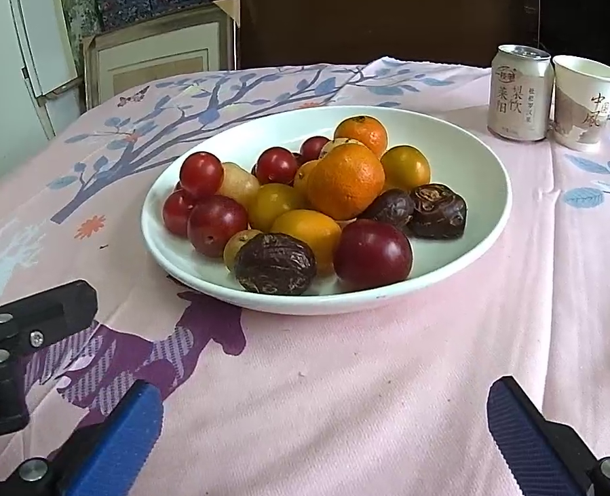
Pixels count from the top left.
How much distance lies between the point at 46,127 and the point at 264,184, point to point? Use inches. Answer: 56.3 inches.
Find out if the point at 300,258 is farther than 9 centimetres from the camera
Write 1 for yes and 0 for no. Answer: 1
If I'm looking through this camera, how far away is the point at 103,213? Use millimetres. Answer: 353 millimetres.
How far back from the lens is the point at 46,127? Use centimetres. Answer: 128.9 centimetres.
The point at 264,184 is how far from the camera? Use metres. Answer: 0.283 metres.
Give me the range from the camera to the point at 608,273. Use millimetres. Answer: 216 millimetres.
